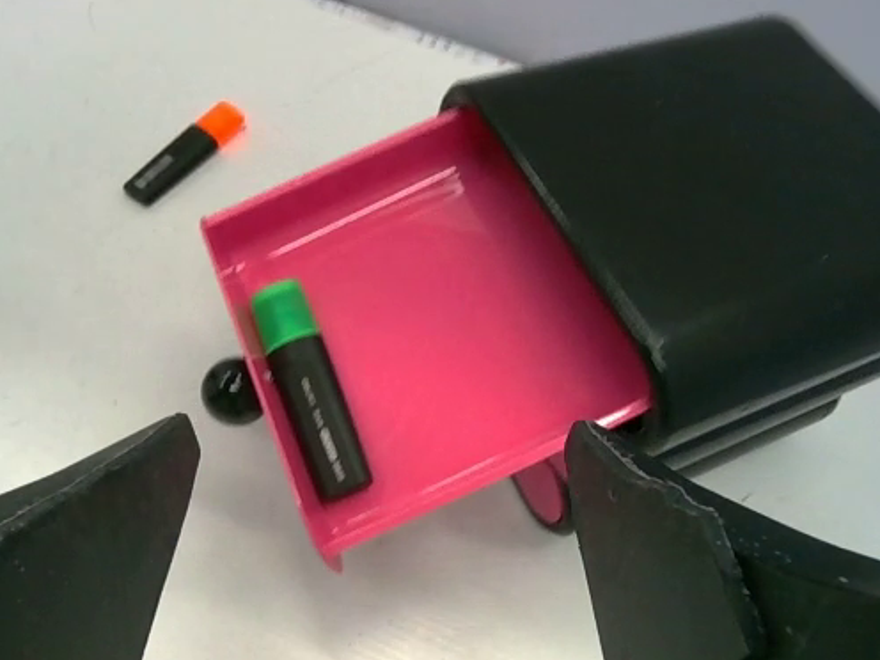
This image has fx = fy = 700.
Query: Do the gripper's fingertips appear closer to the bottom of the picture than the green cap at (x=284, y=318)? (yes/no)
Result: Yes.
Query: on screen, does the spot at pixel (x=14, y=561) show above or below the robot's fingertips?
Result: Below.
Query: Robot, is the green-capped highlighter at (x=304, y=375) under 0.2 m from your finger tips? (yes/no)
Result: Yes.
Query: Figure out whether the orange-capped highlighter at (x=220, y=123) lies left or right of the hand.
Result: Left.
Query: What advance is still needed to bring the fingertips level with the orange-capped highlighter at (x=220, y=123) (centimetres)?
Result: Roughly 38.4 cm.
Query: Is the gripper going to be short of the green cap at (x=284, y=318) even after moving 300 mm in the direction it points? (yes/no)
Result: No.
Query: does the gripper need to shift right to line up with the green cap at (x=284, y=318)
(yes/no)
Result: No.
